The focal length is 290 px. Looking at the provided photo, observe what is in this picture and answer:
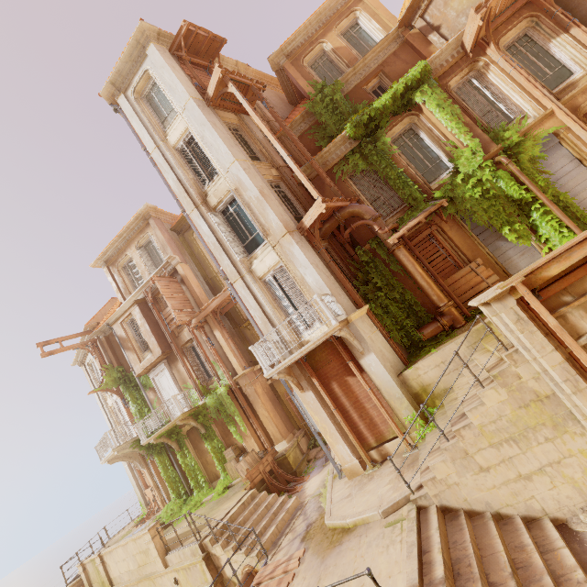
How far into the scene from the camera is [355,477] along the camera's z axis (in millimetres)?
10047

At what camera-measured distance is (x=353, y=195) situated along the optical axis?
12727mm

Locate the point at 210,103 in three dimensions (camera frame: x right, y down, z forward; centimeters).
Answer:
(-365, -838, 1292)

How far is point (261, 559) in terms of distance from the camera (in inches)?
362

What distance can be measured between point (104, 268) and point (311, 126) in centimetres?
1656

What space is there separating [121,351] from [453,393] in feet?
66.1

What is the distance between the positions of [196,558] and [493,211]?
53.2ft

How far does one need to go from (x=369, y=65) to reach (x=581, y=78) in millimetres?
8846

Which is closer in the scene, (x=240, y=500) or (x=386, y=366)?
(x=386, y=366)

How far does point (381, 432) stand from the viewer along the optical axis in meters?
10.0

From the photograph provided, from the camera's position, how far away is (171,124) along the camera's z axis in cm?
1374

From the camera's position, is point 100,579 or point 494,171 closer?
point 494,171

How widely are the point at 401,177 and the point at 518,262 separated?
18.0ft

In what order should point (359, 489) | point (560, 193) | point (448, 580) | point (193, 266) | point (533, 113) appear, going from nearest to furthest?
1. point (448, 580)
2. point (359, 489)
3. point (560, 193)
4. point (533, 113)
5. point (193, 266)

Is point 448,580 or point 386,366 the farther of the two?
point 386,366

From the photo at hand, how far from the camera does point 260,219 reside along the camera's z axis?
38.0 feet

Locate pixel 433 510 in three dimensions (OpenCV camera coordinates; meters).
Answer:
(3.24, 5.03, 6.80)

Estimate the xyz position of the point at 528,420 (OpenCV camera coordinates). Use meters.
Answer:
(5.06, 2.73, 6.31)

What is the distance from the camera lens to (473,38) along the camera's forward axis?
35.7 ft

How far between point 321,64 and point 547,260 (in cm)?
1641

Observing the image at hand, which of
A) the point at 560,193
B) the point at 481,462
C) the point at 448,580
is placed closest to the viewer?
the point at 448,580

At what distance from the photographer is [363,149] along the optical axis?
41.5ft

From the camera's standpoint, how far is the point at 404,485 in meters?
7.77
